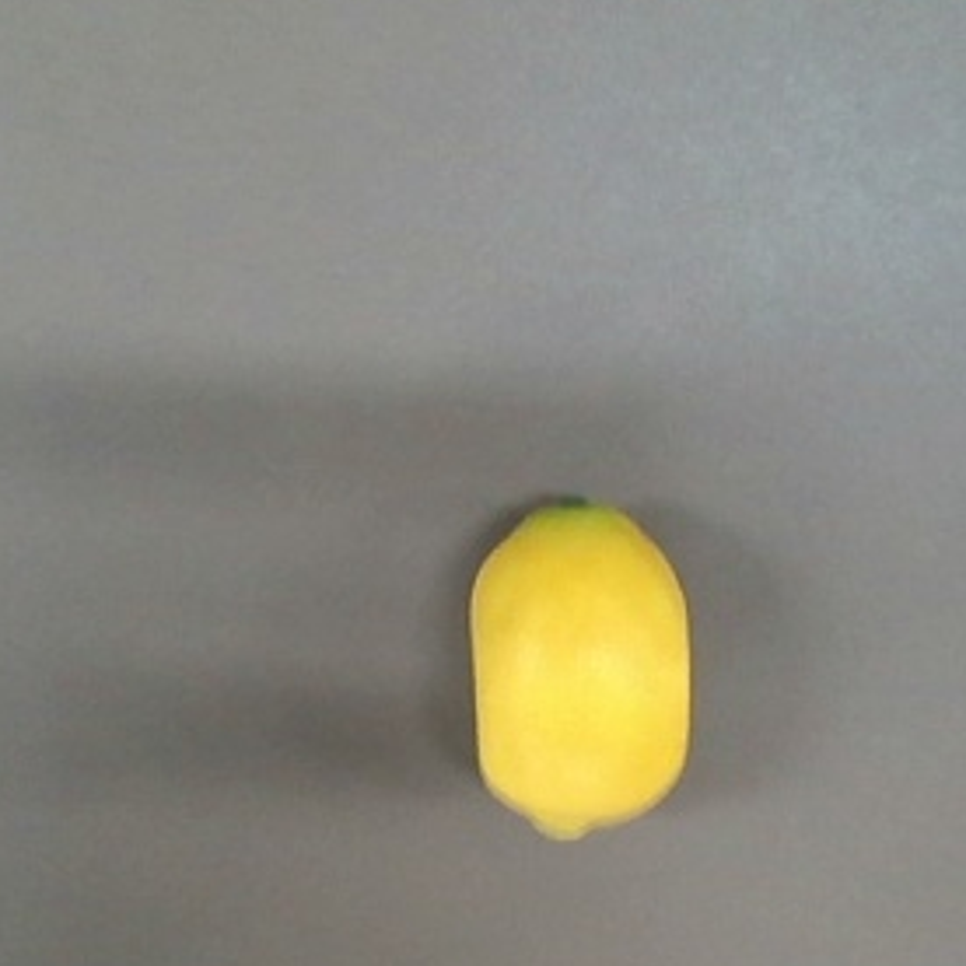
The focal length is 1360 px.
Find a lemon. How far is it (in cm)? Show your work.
Position in the image: (575, 600)
Edges: (572, 501), (591, 830)
Apparent size = sqrt((591 - 572)^2 + (830 - 501)^2) = 330 px
Real size ≈ 8.6 cm
Depth = focal length * real size / apparent size = 1360 * 8.6 / 330 = 35.4 cm
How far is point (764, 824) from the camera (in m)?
0.40
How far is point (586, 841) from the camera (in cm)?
40.6
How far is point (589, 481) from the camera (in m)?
0.38
